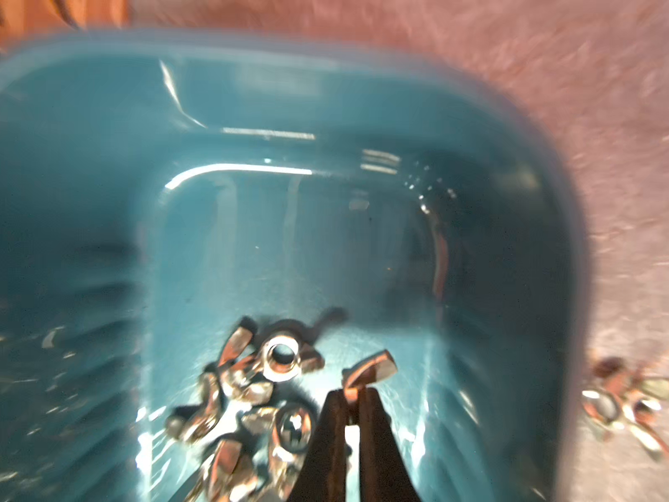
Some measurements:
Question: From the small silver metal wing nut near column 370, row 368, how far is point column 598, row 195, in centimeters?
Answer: They're about 12.5 centimeters apart.

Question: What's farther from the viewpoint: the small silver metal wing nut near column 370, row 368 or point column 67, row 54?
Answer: It's the small silver metal wing nut near column 370, row 368.

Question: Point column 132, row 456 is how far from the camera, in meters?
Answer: It's about 0.136 meters away.

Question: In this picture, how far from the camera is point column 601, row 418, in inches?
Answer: Looks like 5.0 inches.

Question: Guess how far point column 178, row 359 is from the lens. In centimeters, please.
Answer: The depth is 13.5 centimeters.

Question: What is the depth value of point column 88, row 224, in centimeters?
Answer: It's about 10.9 centimeters away.

